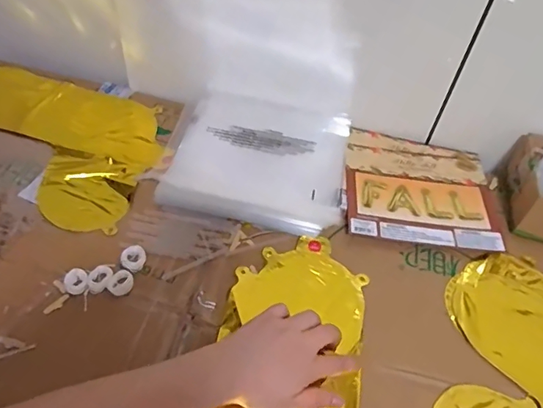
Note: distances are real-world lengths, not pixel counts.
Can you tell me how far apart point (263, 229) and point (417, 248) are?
0.19m

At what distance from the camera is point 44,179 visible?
580 mm

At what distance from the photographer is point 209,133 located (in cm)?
63.6

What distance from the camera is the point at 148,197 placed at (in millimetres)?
574

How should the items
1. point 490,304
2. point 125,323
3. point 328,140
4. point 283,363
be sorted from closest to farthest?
point 283,363
point 125,323
point 490,304
point 328,140

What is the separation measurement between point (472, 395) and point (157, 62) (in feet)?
1.86

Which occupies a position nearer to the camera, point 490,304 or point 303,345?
point 303,345

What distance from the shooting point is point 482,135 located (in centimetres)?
68.8

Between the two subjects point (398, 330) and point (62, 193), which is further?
point (62, 193)

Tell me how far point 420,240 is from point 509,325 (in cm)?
13.2

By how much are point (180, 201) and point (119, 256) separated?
9.7 cm

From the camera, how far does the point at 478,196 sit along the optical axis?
623 mm

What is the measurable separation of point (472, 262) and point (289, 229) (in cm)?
22.3

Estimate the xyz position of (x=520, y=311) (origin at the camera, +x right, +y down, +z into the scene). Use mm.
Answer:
(275, 119, 521)

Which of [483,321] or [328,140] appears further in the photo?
[328,140]

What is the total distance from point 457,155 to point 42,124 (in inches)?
23.15

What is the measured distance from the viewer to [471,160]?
66.9cm

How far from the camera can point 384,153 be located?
26.25 inches

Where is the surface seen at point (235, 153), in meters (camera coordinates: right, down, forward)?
(-0.047, -0.067, 0.616)

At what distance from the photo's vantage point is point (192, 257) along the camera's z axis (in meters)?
0.53

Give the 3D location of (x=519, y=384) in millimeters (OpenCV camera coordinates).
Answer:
(248, 180, 471)

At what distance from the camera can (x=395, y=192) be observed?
2.028 ft

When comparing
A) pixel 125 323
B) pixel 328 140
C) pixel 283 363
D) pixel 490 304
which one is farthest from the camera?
pixel 328 140
